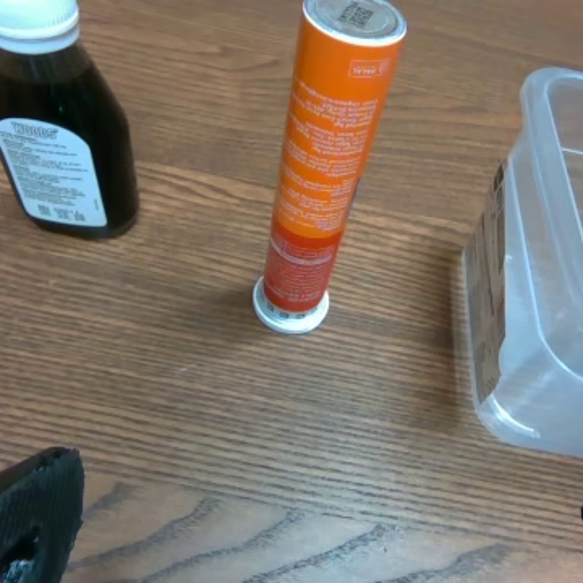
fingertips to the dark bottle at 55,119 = 0.17 m.
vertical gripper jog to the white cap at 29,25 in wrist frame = Up: 0.08 m.
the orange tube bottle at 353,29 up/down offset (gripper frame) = Up: 0.07 m.
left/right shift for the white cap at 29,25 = Left: 0.09 m.
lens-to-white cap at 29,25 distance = 0.16 m.
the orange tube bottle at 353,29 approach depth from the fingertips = 0.07 m.
